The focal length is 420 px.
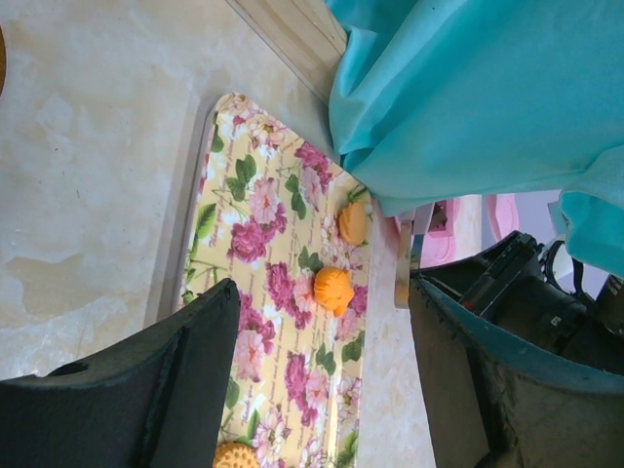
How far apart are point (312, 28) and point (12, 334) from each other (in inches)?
10.35

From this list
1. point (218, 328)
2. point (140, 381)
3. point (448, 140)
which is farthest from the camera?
point (448, 140)

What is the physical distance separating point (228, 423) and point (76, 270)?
0.134 meters

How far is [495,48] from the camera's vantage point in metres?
0.288

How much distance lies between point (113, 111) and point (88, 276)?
3.40 inches

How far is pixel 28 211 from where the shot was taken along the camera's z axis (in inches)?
7.34

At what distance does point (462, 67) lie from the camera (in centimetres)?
30.6

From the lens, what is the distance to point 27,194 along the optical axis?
18.6 cm

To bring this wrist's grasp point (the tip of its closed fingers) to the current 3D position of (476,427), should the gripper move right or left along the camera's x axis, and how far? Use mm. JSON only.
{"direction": "right", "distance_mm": 29}

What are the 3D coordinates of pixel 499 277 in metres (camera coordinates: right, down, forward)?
(0.152, 0.035, 0.336)

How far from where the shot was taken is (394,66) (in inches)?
12.37

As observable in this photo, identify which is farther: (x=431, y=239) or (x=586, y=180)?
(x=431, y=239)

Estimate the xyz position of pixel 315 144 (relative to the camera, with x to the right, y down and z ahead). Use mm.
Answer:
(3, -79, 374)

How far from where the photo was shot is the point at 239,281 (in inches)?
11.10

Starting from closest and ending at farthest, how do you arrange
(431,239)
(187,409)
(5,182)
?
(187,409), (5,182), (431,239)

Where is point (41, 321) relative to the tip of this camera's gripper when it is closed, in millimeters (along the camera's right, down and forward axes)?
(-123, 19, 38)

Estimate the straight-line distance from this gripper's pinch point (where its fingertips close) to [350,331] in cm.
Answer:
25.6

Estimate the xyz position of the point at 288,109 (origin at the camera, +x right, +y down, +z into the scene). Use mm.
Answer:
(-19, -102, 347)

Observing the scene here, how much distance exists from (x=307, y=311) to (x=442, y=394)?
0.781 ft

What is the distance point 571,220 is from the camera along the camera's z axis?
21.9 cm

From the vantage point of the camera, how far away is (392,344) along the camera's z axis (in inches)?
19.00

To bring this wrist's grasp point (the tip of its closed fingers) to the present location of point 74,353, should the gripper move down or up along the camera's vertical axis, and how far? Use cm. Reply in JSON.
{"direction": "down", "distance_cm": 3.6}

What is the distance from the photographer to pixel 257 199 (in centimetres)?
30.3

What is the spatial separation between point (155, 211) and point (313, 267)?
0.150m

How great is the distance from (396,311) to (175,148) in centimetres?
33.4

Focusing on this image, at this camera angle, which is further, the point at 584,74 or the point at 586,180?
the point at 584,74
